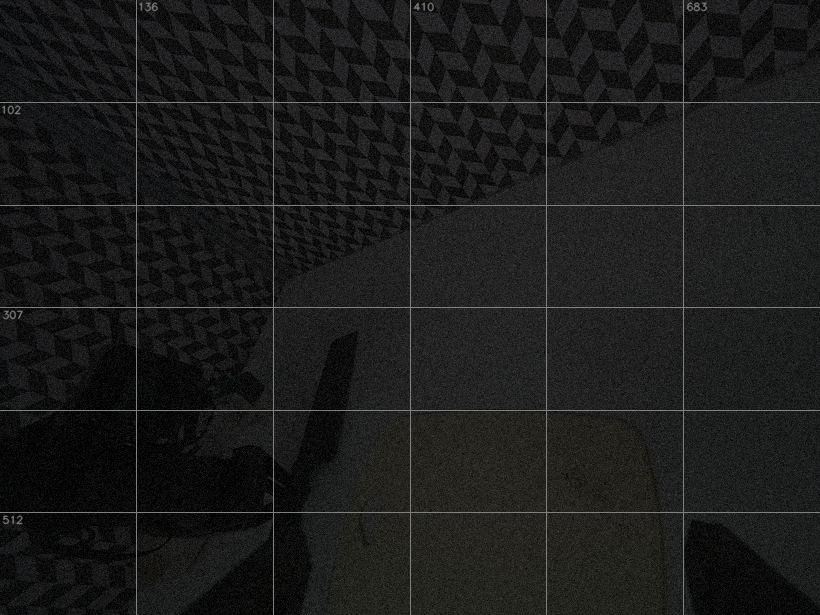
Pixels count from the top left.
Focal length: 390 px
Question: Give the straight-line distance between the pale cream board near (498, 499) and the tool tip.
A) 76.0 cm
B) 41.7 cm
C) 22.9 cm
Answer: C) 22.9 cm

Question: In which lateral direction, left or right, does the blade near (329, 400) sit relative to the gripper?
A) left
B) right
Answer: A) left

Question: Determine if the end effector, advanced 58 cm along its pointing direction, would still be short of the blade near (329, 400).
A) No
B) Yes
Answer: A) No

